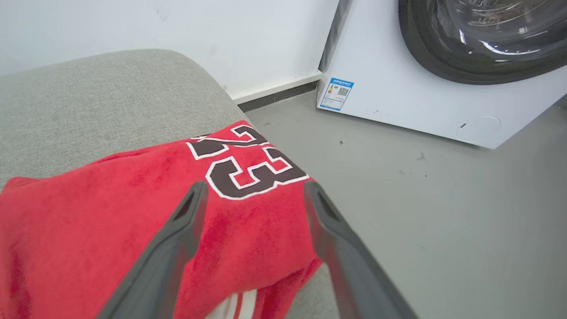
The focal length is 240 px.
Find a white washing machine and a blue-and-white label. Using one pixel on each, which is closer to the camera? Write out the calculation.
White washing machine: at (430, 74), depth ≈ 71.9 cm
Blue-and-white label: at (336, 93), depth ≈ 83.5 cm
Compare the depths: 71.9 < 83.5
Answer: white washing machine
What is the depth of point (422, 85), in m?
0.751
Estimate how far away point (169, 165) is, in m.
0.176
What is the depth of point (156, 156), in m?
0.178
